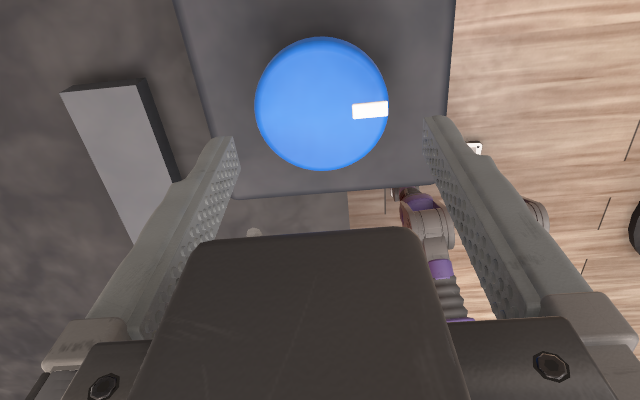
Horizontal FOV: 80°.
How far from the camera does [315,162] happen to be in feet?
0.674

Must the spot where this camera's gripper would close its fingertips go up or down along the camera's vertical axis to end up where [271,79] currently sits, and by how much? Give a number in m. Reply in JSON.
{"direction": "up", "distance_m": 0.033}

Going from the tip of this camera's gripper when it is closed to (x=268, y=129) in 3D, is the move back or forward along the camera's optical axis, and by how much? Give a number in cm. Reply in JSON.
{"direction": "forward", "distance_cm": 2.8}

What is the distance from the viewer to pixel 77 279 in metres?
0.355

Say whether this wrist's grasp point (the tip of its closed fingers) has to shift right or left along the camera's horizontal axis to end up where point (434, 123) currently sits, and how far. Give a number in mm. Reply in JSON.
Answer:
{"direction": "right", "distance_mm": 42}

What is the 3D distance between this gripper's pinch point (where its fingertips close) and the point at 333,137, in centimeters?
3.1

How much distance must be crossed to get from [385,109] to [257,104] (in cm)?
6.3

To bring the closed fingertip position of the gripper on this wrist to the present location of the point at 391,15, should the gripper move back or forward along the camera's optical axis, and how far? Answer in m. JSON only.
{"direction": "forward", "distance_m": 0.032}

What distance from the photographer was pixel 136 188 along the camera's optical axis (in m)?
0.278

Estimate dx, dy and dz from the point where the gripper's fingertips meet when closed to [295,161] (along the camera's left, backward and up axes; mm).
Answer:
(17, -38, -4)

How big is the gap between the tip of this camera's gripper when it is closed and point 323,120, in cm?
3.0

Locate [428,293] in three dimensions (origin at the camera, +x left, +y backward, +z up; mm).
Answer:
(-12, -41, -10)

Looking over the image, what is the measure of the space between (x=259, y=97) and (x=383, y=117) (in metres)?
0.062

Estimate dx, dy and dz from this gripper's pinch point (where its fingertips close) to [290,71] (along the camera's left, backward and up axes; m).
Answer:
(0.017, -0.012, 0.036)

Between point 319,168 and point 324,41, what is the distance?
0.065m

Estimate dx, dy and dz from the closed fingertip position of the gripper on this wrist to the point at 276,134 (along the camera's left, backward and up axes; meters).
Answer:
(0.026, -0.030, 0.009)

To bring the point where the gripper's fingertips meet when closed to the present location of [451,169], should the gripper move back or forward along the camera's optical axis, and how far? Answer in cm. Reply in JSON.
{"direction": "back", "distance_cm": 4.4}

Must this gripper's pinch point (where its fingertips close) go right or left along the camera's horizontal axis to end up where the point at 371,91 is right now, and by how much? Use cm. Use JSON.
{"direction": "right", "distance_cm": 2.1}

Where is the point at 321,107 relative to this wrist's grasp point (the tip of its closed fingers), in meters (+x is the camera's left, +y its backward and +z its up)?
(0.003, -0.021, 0.021)

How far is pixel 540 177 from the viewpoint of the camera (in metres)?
1.251
